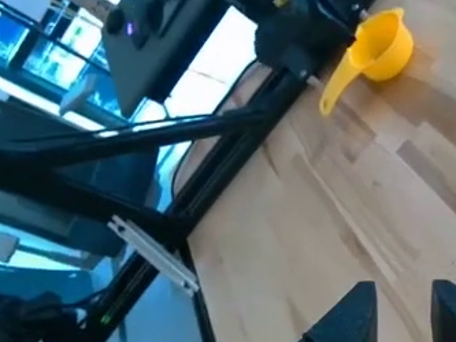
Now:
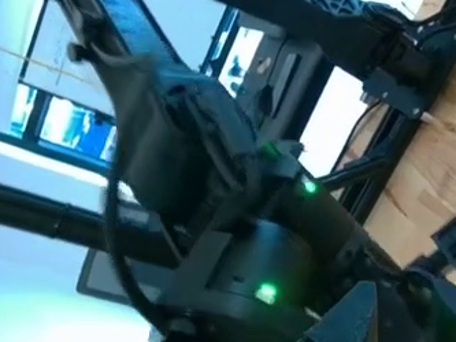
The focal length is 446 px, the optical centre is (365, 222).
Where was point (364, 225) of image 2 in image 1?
[236, 177]
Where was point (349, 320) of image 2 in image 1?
on the gripper
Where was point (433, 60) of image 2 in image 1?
[329, 24]
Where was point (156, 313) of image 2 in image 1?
moved
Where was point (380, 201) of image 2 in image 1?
[254, 156]
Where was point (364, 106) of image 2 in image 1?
[257, 53]
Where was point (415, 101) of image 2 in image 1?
[304, 63]
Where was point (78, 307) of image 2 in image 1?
out of view
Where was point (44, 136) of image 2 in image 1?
out of view
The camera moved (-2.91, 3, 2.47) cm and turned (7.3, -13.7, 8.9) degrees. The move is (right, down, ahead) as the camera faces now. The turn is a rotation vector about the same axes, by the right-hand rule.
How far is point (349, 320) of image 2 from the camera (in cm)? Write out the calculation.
In image 1: it moves with the camera, so can't triangulate
Depth ≈ 8.1 cm
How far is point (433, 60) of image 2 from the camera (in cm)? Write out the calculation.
In image 1: (329, 24)
Lens distortion: small
Corrected for the turn = (329, 24) rotated by (-7.3, 13.7, -8.9) degrees = (410, 88)
Parallax in y = 88 - 60 = 28 px
Pixels from centre = 88 - 222 = -134 px
Depth = (focal length · move down - pixels from centre · move ahead) / parallax = (446 · 3 - (-134) · 2.47) / 28 = (1338 - (-330.98)) / 28 = 1668.98 / 28 = 59.6 cm
